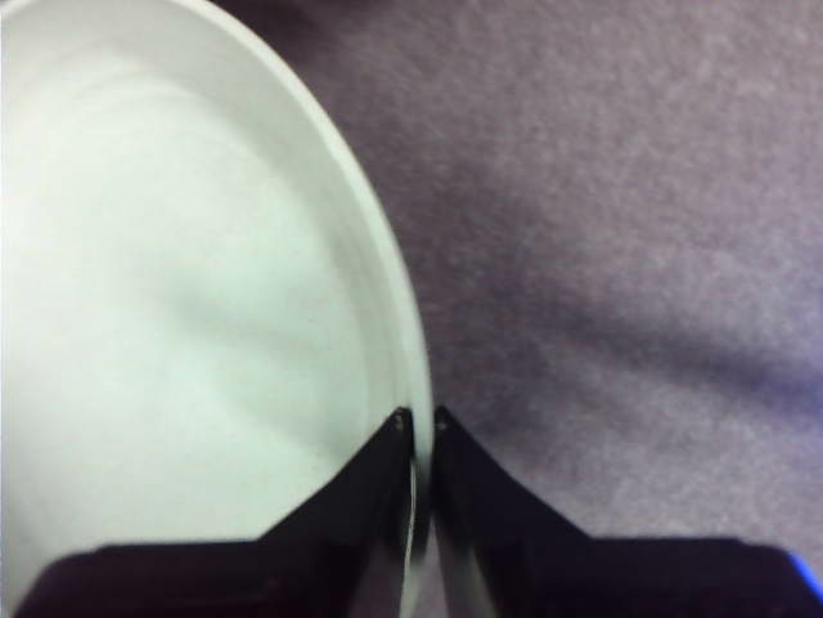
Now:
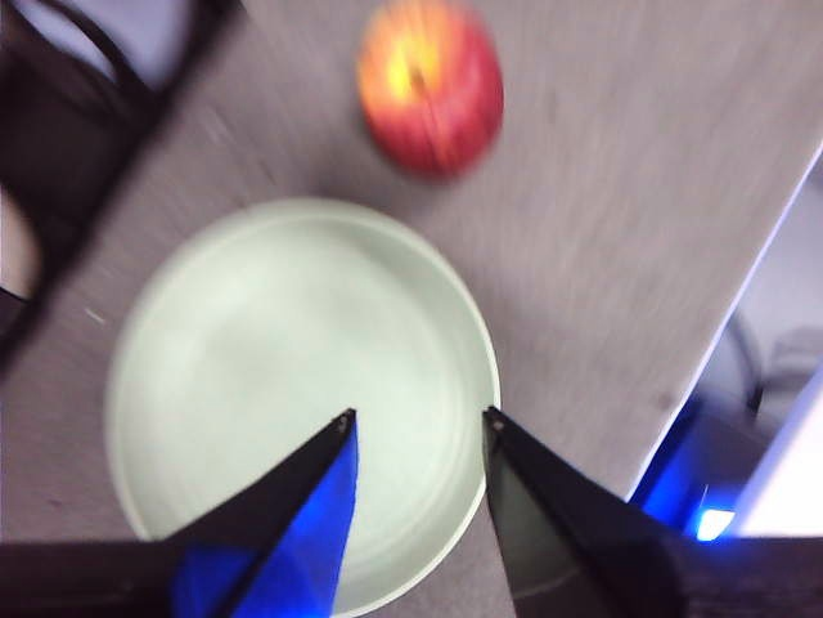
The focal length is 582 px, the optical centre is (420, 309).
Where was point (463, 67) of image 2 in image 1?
out of view
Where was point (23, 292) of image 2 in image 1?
out of view
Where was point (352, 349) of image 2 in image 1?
[280, 310]
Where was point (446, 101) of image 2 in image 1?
out of view
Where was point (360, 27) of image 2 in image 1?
out of view
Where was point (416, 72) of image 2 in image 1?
out of view
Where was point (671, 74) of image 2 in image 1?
out of view
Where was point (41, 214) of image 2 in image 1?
out of view
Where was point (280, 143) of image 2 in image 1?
out of view
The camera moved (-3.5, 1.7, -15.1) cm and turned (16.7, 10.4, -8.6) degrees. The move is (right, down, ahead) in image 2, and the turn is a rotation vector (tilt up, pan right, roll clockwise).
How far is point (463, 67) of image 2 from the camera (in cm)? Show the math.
In image 1: out of view, so can't triangulate
Depth ≈ 24.5 cm
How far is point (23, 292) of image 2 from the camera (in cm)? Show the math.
In image 1: out of view, so can't triangulate
Depth ≈ 32.8 cm
